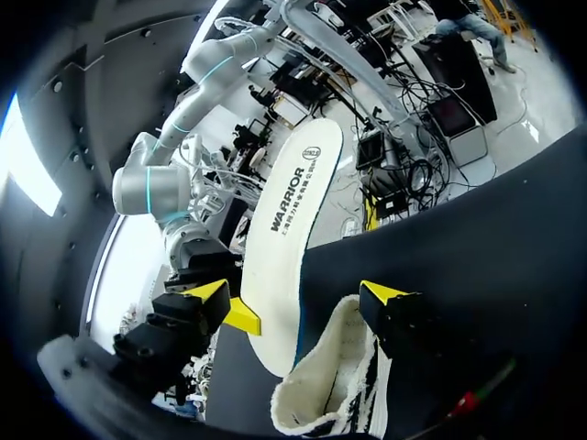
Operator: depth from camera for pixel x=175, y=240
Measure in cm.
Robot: around 27 centimetres
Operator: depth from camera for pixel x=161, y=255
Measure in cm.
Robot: around 350 centimetres
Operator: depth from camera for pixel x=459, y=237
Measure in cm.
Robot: around 17 centimetres
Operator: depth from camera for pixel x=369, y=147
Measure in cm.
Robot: around 104 centimetres
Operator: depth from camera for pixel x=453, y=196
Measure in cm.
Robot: around 73 centimetres
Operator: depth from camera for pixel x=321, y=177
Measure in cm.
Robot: around 13 centimetres
